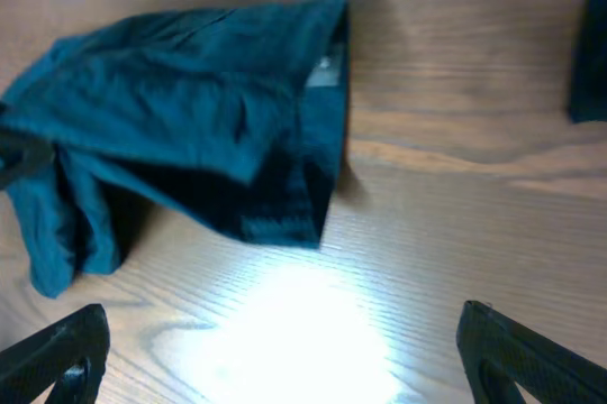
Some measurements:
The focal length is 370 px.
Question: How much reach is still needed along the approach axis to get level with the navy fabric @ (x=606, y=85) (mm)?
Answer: About 172 millimetres.

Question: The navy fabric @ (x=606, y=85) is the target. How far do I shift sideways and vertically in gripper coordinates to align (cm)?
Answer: It's 20.9 centimetres to the right and 4.2 centimetres up in the gripper's frame.

